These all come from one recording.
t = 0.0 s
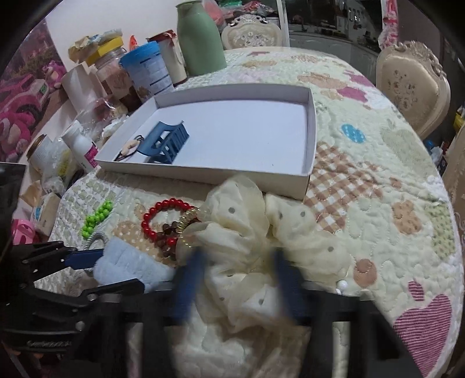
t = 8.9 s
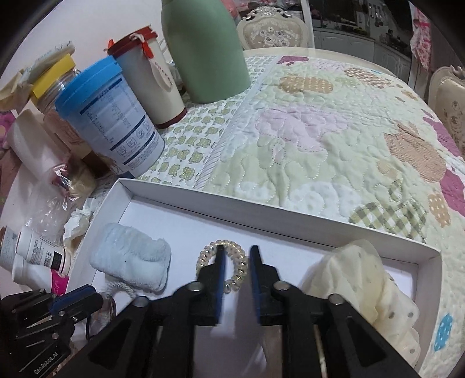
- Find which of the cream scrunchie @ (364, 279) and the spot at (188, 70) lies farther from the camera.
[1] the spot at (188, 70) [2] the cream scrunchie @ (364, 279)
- 1
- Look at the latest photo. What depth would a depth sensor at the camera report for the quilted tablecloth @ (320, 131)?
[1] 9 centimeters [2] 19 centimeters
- 2
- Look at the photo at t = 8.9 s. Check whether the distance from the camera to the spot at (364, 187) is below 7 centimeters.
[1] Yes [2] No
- 2
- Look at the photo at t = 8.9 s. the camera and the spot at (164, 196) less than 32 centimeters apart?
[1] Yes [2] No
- 1
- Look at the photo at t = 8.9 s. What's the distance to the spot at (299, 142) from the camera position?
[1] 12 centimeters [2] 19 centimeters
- 2
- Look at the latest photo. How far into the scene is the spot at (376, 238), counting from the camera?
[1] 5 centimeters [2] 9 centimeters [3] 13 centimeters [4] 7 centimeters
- 2
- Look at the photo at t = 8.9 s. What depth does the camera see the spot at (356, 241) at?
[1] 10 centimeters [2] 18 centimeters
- 1
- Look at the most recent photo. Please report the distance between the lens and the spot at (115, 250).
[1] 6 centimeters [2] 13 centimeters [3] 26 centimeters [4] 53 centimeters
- 2
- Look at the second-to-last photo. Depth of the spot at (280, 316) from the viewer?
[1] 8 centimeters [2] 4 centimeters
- 1
